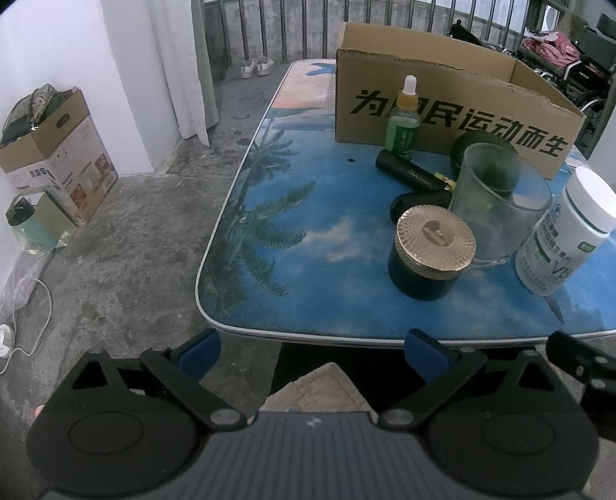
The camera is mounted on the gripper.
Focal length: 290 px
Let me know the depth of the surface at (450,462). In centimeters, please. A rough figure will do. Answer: Around 4 centimeters
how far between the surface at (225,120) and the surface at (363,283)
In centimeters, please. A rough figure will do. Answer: Around 140 centimeters
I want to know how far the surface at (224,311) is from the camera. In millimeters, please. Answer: Around 205 millimeters
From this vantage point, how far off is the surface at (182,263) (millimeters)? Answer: Around 830 millimeters
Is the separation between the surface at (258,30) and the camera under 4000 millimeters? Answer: Yep
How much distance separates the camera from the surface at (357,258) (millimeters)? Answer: Around 228 millimeters
